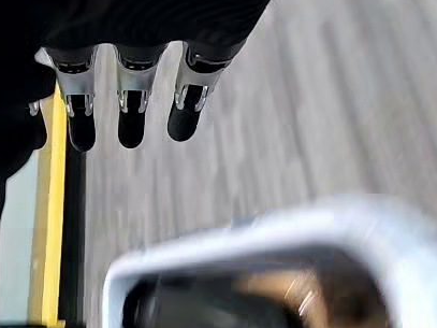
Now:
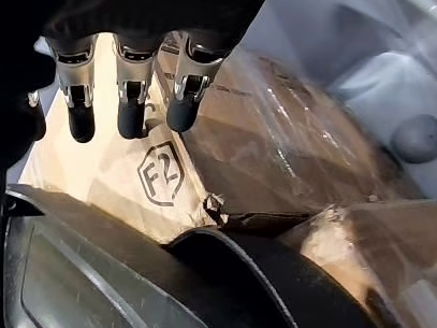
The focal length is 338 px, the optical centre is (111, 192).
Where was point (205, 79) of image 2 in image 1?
on the gripper
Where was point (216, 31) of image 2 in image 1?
on the gripper
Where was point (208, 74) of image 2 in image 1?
on the gripper
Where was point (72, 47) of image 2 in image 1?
on the gripper
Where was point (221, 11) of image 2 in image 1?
on the gripper
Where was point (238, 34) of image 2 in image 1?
on the gripper
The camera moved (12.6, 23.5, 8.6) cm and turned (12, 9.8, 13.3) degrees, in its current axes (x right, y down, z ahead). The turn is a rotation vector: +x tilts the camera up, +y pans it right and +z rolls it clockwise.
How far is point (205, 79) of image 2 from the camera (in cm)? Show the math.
Match in image 1: it moves with the camera, so can't triangulate
Depth ~ 12.7 cm
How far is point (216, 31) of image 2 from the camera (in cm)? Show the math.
Match in image 1: it moves with the camera, so can't triangulate
Depth ~ 8.3 cm
